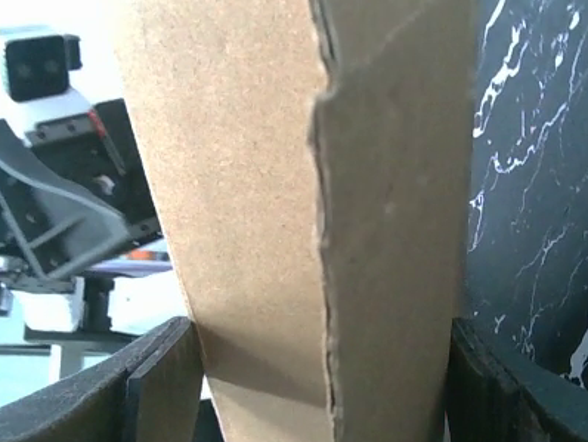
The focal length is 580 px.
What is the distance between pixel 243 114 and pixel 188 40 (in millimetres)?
14

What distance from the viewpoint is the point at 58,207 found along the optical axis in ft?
1.148

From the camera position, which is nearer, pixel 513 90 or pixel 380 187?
pixel 380 187

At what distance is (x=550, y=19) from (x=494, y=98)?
0.068 m

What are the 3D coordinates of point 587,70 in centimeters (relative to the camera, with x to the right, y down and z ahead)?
(15.6, -8.1, 29.8)

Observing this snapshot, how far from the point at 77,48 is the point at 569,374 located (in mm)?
379

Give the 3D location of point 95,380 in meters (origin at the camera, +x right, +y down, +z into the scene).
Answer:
(-0.032, 0.026, 0.097)

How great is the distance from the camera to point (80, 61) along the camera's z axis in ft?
1.405

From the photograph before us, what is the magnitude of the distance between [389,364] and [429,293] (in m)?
0.018

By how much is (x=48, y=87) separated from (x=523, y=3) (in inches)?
12.40

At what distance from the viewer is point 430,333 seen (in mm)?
121

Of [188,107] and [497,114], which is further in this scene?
[497,114]

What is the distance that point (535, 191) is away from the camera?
0.336m

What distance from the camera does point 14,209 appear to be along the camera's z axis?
0.354 m

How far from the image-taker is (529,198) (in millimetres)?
342

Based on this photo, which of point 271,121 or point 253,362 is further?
point 253,362

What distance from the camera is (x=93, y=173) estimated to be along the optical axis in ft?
1.352

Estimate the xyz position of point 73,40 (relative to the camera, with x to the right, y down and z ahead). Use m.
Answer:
(-0.147, -0.121, 0.416)

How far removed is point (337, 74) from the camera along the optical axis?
0.080 meters

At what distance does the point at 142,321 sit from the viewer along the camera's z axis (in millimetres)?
773

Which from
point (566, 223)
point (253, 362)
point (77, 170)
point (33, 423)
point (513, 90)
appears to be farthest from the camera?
point (77, 170)

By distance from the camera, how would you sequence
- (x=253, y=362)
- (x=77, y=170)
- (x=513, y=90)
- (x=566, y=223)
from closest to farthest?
(x=253, y=362), (x=566, y=223), (x=513, y=90), (x=77, y=170)

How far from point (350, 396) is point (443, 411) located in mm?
52
